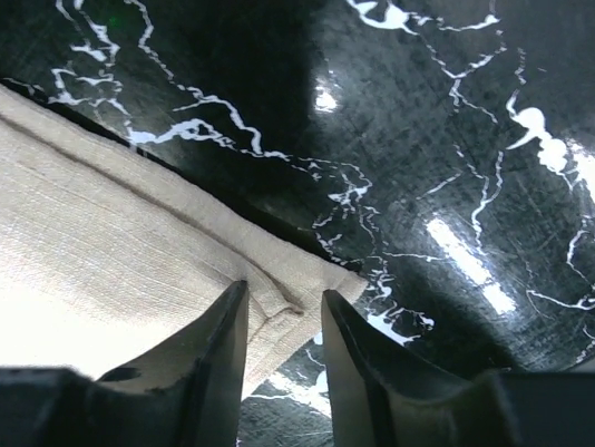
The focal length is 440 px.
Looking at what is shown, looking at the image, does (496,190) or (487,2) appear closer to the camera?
(487,2)

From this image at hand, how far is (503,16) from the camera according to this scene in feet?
0.382

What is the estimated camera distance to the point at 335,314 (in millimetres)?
116

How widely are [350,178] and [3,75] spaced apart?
0.096 m

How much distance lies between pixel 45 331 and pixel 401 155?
13.7 cm

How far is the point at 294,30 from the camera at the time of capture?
0.365 feet

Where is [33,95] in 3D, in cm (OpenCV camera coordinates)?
(-6.7, -3.3, 11.0)

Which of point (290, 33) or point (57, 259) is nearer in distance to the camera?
point (290, 33)

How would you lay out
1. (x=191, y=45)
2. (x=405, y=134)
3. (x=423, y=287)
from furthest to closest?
(x=423, y=287)
(x=405, y=134)
(x=191, y=45)

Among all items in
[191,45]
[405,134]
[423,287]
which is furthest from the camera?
[423,287]

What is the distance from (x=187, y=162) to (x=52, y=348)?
0.093 meters

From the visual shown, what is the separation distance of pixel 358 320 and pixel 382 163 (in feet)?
0.166

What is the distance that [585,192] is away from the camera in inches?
6.00

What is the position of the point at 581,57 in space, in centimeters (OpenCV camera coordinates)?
(8.0, -4.7, 12.6)

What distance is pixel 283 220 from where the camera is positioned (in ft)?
0.464

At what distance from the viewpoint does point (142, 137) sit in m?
0.120

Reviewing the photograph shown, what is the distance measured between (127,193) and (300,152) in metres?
0.052

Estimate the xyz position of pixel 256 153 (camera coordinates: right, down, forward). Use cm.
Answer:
(-1.2, -2.0, 12.8)

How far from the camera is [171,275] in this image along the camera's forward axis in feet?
0.481

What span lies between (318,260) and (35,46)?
101 millimetres

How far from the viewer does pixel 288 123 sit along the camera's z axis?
0.124 m

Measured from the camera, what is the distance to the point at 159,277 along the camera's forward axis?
146 mm

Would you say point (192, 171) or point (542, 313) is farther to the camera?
point (542, 313)
